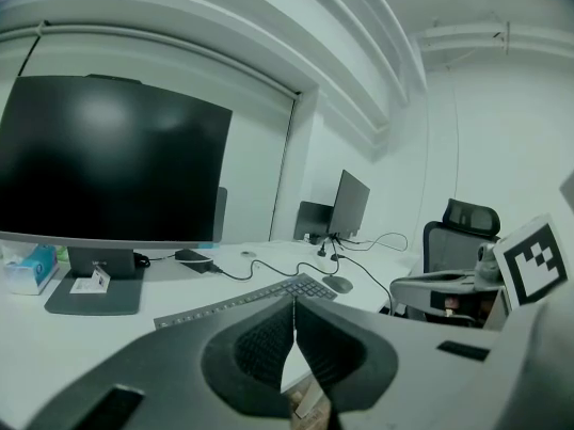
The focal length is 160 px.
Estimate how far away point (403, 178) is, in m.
1.362
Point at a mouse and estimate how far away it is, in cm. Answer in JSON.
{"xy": [338, 284], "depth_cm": 47.6}
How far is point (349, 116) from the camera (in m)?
1.173
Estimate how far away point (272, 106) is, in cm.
93.0
